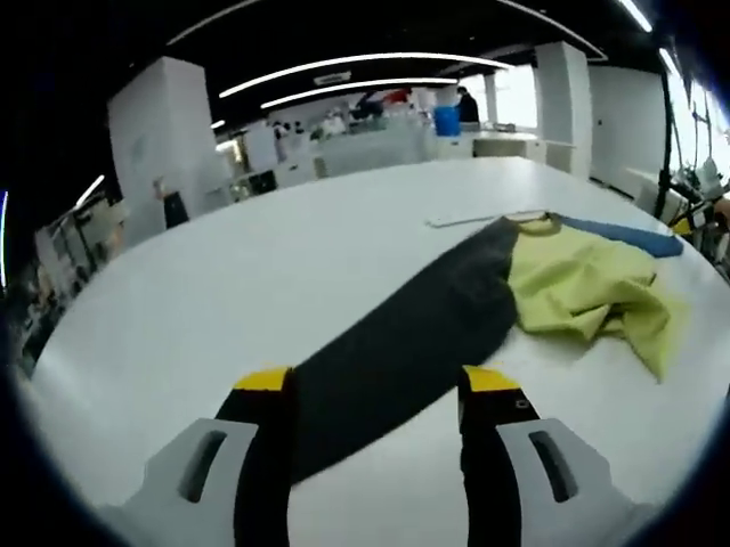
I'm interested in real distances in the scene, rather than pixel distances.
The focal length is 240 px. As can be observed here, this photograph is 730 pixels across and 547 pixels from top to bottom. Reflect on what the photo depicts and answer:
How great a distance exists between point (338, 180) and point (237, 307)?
0.675m

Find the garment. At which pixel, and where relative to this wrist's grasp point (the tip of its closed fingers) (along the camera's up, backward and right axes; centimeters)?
(478, 308), offset (1.1, -10.4, 10.8)

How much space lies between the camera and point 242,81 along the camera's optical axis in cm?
317.1

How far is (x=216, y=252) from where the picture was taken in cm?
48.8

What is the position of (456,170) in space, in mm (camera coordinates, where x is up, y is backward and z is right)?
(345, -764, 286)

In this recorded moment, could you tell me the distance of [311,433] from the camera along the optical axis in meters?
0.148

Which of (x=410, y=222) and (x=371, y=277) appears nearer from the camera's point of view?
(x=371, y=277)

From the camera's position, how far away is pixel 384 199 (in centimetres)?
56.2

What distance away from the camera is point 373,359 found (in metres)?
0.203

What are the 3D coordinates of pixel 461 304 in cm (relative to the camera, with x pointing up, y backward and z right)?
(-3.7, -23.9, 9.0)

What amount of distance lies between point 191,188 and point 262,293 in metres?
2.463

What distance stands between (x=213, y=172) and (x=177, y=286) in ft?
6.993

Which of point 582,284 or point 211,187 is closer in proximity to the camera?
point 582,284

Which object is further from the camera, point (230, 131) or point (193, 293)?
point (230, 131)

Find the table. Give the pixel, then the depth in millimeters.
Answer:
[285, 251], 418 millimeters

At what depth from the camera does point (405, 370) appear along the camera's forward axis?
18.8 centimetres

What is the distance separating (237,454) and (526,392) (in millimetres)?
195

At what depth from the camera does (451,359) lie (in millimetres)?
189

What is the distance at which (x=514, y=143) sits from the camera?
233.4 cm
